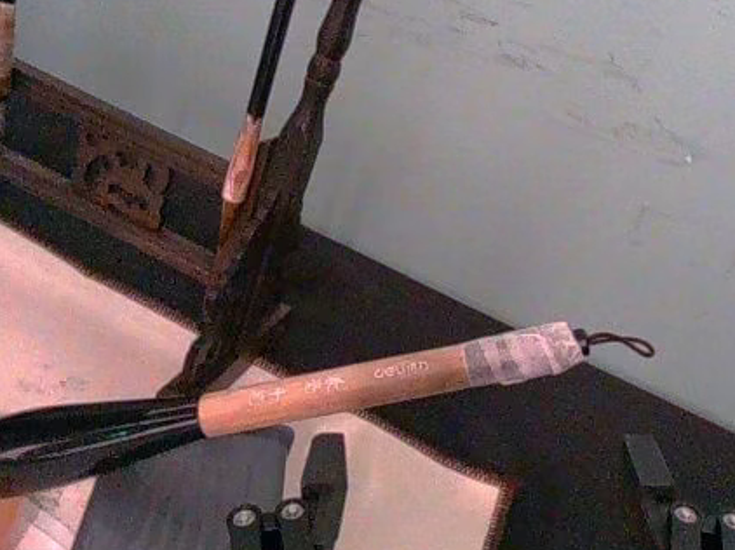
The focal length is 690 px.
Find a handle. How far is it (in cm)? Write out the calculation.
Location: (544, 350)
Endpoints: (199, 422), (578, 344)
Apparent size = sqrt((578 - 199)**2 + (422 - 344)**2) = 387 px
Actual size ~ 11.4 cm
Depth = focal length * actual size / apparent size = 690 * 11.4 / 387 = 20.3 cm
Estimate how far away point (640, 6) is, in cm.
39.0
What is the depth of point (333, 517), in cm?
14.4
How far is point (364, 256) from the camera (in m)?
0.490
